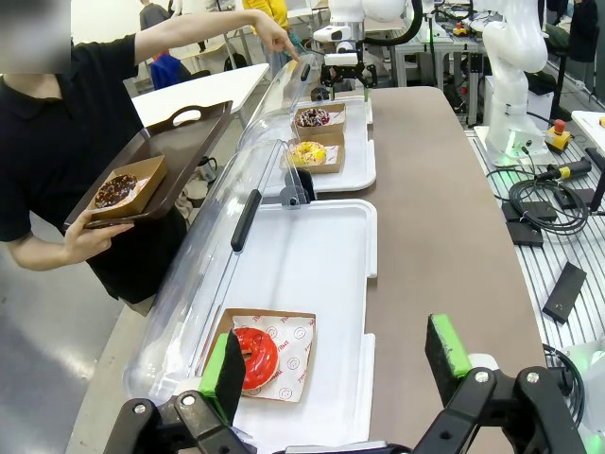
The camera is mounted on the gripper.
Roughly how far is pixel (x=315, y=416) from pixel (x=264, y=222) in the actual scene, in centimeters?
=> 35.7 centimetres.
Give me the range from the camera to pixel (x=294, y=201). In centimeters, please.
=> 64.9 centimetres.
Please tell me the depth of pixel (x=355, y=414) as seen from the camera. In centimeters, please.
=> 37.4 centimetres.
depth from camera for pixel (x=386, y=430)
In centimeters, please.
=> 36.1 centimetres.
